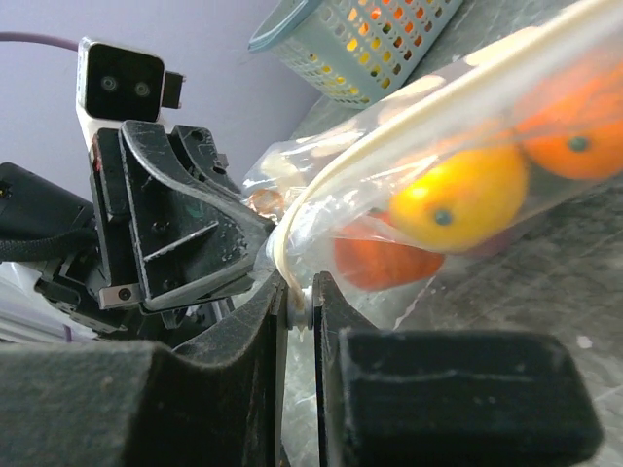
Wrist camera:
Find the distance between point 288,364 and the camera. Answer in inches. 15.7in
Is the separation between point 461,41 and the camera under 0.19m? no
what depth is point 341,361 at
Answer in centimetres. 4.0cm
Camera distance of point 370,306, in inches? 13.9in
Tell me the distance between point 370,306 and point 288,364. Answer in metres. 0.114m
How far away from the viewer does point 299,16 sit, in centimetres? 41.0cm
